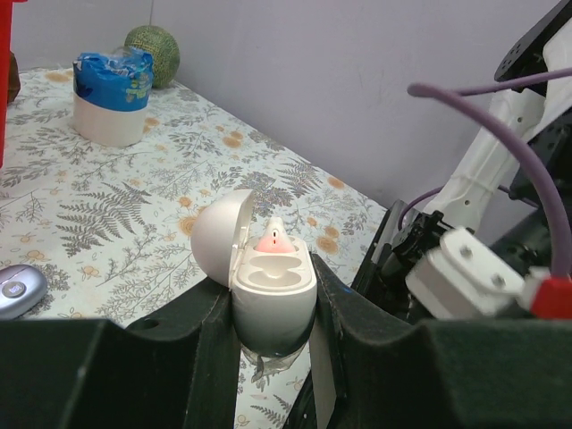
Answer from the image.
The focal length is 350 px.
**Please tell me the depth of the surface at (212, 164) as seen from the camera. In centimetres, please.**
64.2 centimetres

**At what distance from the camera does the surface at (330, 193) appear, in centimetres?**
72.1 centimetres

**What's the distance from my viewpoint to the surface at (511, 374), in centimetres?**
3.1 centimetres

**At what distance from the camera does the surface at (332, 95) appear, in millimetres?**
753 millimetres

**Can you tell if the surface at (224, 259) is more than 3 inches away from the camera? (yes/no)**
yes

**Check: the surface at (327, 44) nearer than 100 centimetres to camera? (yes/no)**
yes

